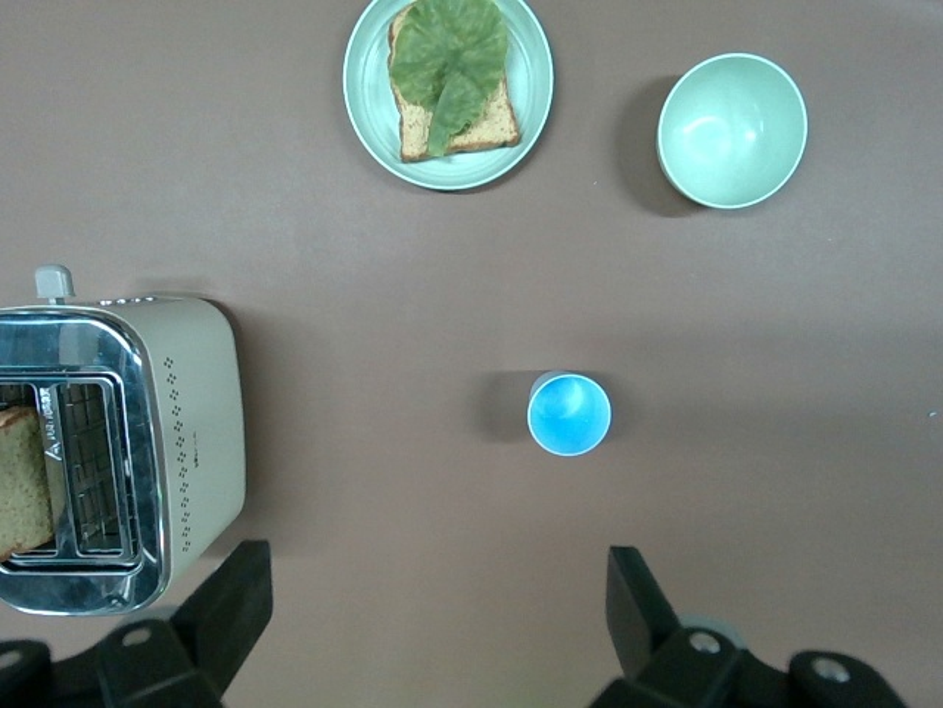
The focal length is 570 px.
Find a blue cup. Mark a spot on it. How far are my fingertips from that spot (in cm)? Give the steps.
Where the fingertips would meet: pixel (440, 576), depth ≈ 16.4 cm
Blue cup: pixel (568, 409), depth ≈ 60.3 cm
Forward = object depth - fingertip depth = 60.3 - 16.4 = 43.9 cm
Right of the fingertips ≈ 10.7 cm
Down from the fingertips ≈ -1.1 cm
Straight-line distance = √(forward² + right² + down²) = √(43.9² + 10.7² + (-1.1)²) = 45.2 cm
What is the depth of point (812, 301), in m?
0.592
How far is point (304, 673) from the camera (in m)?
0.666
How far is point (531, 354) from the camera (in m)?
0.605
